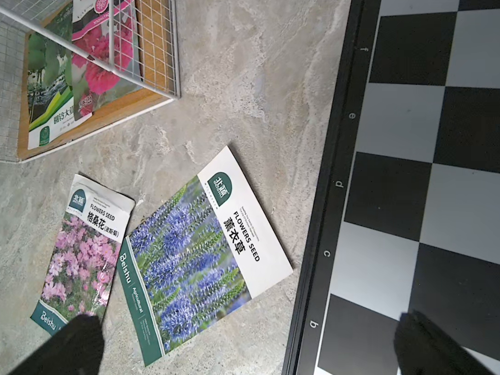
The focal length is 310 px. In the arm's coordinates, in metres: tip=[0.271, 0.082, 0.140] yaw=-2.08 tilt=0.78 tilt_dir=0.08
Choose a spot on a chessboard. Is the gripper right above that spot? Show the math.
Chessboard: pixel (494, 215)
Spot straight below the gripper: (328, 272)
Error right in the image: about 0.082 m
Error up in the image: about 0.032 m
Image right, in the arm's axes = (cos(yaw), sin(yaw)) = (cos(-2.08), sin(-2.08)) = (-0.487, -0.873)
Image up, in the arm's axes = (-sin(yaw), cos(yaw)) = (0.873, -0.487)
Move = error right * image right + error up * image up = 0.082 * (-0.487, -0.873) + 0.032 * (0.873, -0.487) = (-0.012, -0.087) m
Target = tip + move = (0.271, 0.082) + (-0.012, -0.087) = (0.259, -0.005) m
Length of the move = sqrt((-0.012)^2 + (-0.087)^2) = 0.088 m
Lined up (within 0.02 m)? 0.088 >= 0.02, so no
